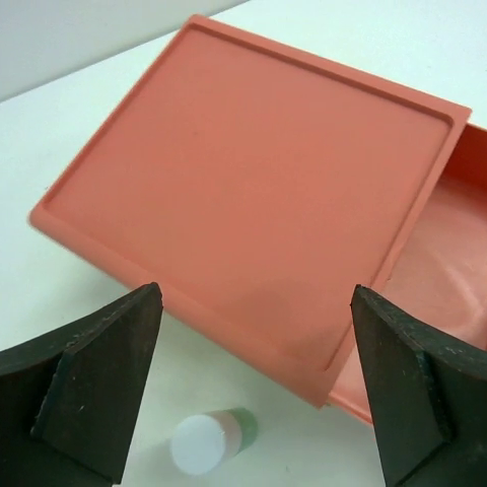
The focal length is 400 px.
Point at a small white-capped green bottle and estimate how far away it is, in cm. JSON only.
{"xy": [211, 439], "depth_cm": 21.0}
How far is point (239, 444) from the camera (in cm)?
24.8
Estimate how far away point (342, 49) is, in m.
0.445
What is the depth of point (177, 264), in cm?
21.7
